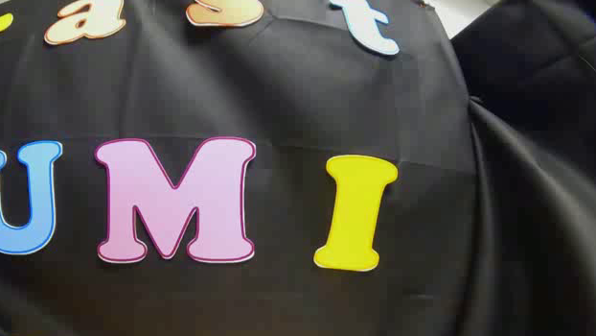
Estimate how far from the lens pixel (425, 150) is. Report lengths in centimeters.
80.2 centimeters.
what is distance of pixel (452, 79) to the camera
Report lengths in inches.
34.7 inches.
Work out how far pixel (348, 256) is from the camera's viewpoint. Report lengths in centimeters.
71.8 centimeters.
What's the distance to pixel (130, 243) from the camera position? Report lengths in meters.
0.585 meters.
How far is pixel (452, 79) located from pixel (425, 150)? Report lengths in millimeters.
333 millimeters.
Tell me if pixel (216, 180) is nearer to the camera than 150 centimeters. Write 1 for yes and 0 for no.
1
